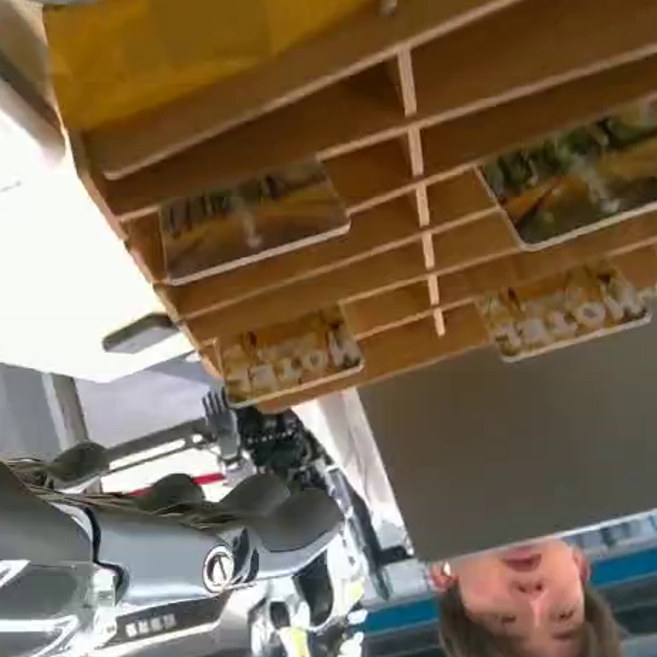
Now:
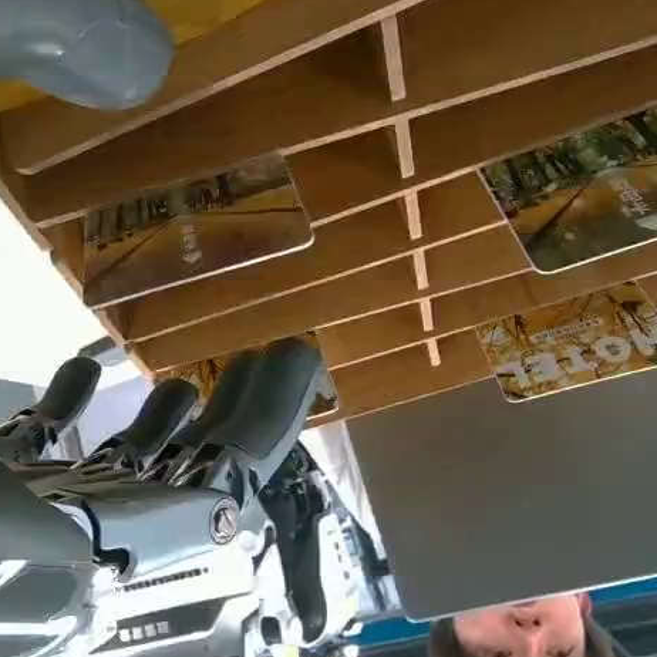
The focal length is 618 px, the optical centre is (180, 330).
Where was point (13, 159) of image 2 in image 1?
[102, 168]
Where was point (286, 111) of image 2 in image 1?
[321, 123]
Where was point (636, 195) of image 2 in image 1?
[600, 185]
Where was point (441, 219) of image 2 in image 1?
[446, 207]
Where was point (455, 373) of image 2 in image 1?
[459, 341]
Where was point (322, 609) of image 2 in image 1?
[328, 594]
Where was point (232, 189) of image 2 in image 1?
[279, 187]
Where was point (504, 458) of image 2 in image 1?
[502, 421]
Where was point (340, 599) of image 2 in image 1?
[346, 583]
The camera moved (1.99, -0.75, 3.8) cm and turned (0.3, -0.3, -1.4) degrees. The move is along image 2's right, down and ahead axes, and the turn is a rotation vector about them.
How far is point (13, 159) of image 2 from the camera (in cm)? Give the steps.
Match in image 1: (102, 168)
Lens distortion: small
Without the rotation = (102, 168) rotated by (-0.3, 0.3, 1.4) degrees = (109, 170)
Disparity in x = 109 − 13 = 96 px
Pixels from centre = 109 − 180 = -71 px
Depth = (focal length × move right − pixels from centre × move ahead) / disparity = (618 × 1.99 − (-71) × 3.8) / 96 = (1229.82 − (-269.8)) / 96 = 1499.62 / 96 = 15.6 cm
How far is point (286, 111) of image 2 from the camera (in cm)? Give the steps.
Match in image 1: (321, 123)
Lens distortion: small
Without the rotation = (321, 123) rotated by (-0.3, 0.3, 1.4) degrees = (329, 130)
Disparity in x = 329 − 286 = 43 px
Pixels from centre = 329 − 180 = 149 px
Depth = (focal length × move right − pixels from centre × move ahead) / disparity = (618 × 1.99 − 149 × 3.8) / 43 = (1229.82 − 566.2) / 43 = 663.62 / 43 = 15.4 cm
